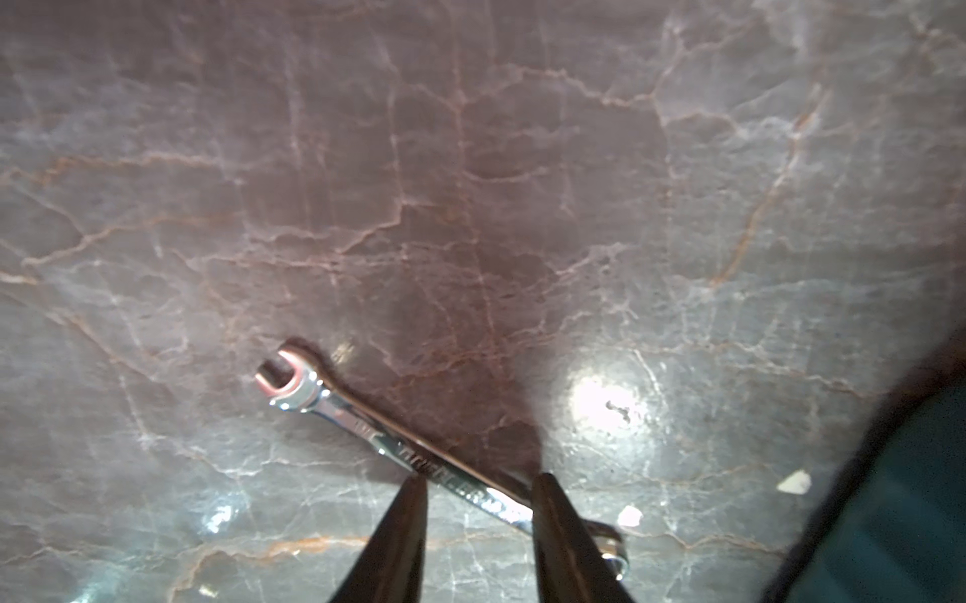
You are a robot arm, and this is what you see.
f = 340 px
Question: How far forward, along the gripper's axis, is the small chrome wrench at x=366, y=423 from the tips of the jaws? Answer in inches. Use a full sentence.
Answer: In the pointing direction, the distance still to close between the jaws and the small chrome wrench at x=366, y=423 is 0.3 inches.

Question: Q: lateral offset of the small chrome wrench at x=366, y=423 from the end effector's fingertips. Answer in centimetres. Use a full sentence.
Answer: Compared with the fingertips, the small chrome wrench at x=366, y=423 sits off to the side by 3.2 centimetres left.

